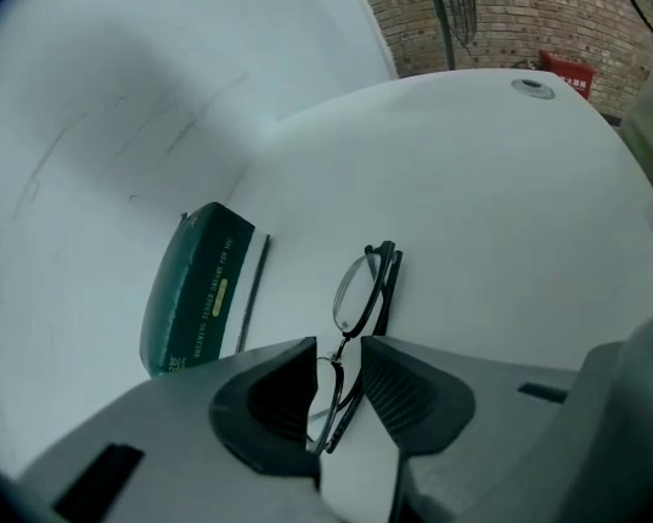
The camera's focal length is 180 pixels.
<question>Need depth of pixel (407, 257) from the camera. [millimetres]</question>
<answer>132</answer>
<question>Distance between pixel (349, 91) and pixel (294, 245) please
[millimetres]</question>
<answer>346</answer>
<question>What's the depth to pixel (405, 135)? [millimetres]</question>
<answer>176</answer>
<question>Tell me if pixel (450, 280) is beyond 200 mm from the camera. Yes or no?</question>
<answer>No.</answer>
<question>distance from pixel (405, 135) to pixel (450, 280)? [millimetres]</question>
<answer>174</answer>
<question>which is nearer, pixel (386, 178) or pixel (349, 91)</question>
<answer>pixel (386, 178)</answer>
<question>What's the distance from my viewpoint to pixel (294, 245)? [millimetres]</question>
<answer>191</answer>
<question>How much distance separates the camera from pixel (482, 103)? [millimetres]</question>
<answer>137</answer>
